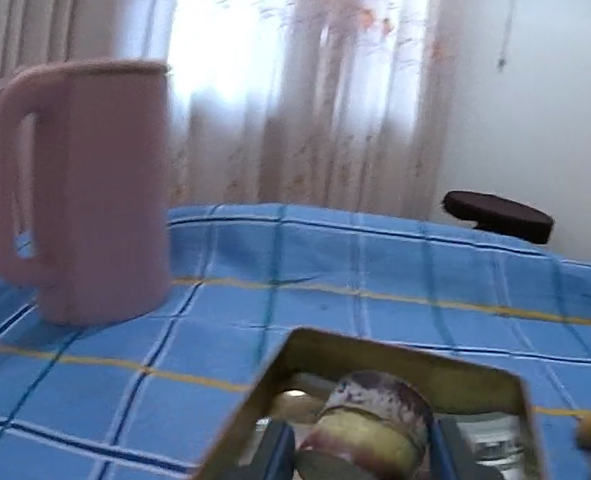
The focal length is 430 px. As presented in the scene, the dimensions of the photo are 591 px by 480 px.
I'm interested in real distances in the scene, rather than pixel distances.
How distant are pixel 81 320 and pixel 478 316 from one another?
362 mm

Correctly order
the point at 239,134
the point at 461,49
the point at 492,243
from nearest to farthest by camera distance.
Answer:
the point at 492,243 → the point at 239,134 → the point at 461,49

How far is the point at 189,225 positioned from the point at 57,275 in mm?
177

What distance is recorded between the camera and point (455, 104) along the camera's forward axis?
2.47 metres

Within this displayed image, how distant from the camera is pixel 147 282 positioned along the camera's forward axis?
0.36 metres

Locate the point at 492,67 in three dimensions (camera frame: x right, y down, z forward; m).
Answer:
(1.141, -1.112, 2.295)

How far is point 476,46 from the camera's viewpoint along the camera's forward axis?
2.31 m

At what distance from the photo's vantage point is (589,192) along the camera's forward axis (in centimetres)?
208.8

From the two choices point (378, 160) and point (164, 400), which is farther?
point (378, 160)

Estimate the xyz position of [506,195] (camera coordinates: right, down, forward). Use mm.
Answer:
(1257, -315, 2384)

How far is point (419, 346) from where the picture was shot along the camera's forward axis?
1.094ft

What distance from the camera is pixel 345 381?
0.12 meters

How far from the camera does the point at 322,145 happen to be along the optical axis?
1554 mm

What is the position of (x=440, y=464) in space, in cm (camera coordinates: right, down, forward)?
(3.4, 5.4, 8.9)

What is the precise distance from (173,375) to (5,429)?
121 mm

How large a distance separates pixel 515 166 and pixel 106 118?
8.269 feet

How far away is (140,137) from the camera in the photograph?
1.061 feet

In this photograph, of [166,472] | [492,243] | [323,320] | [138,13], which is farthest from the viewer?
[138,13]

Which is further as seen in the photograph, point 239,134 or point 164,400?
point 239,134

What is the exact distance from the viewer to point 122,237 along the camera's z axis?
1.087 feet

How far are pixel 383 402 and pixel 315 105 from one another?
1.41 metres

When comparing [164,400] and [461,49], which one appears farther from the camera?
[461,49]

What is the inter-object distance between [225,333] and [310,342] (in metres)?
0.09
